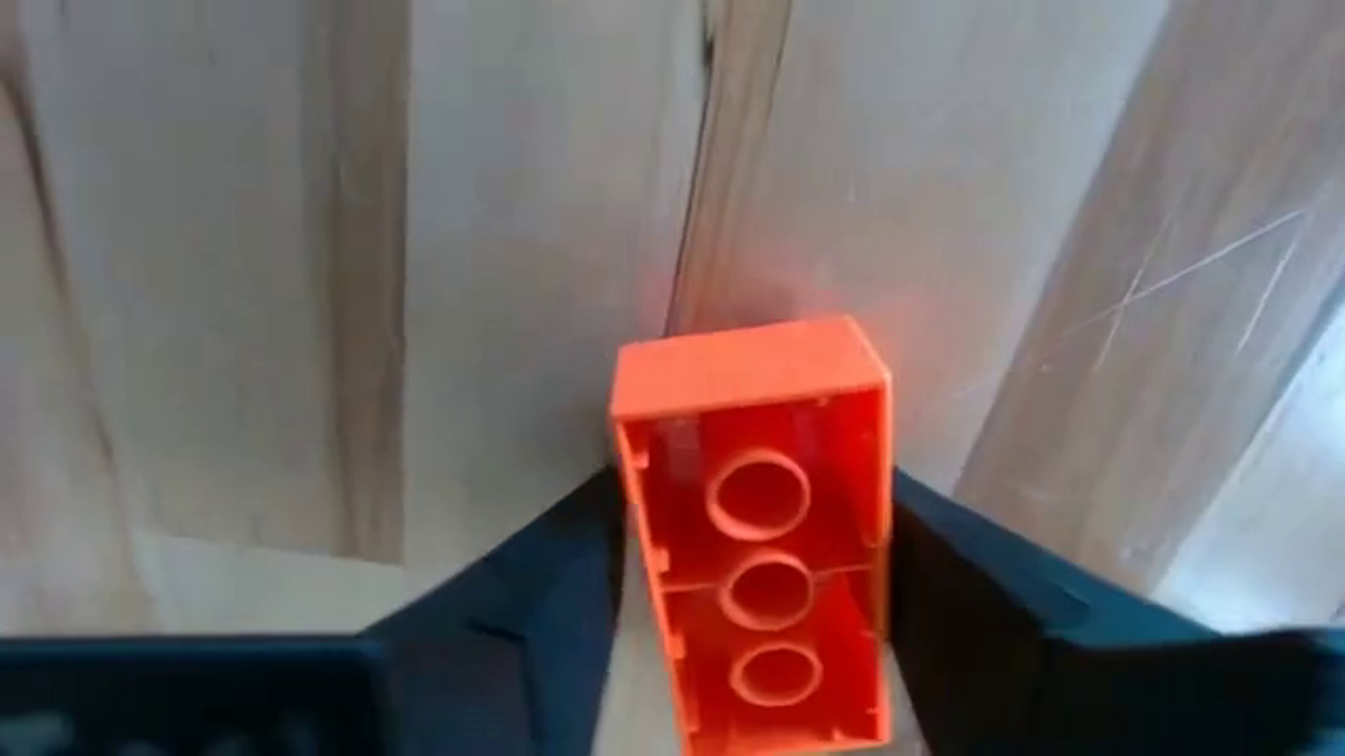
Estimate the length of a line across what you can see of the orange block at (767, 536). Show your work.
Physical size ≈ 3.1 cm
Opposite edges: (644, 544), (890, 530)
Size in pixels = √((890 - 644)² + (544 - 530)²) = 246 px
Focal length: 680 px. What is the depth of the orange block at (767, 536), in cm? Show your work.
Depth = focal length × physical size / size in pixels = 680 × 3.1 / 246 = 8.6 cm
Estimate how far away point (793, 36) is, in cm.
8.3
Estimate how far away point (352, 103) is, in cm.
8.6
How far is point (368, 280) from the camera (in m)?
0.098
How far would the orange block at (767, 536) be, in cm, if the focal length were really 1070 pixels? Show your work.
Depth = focal length × physical size / size in pixels = 1070 × 3.1 / 246 = 13.5 cm
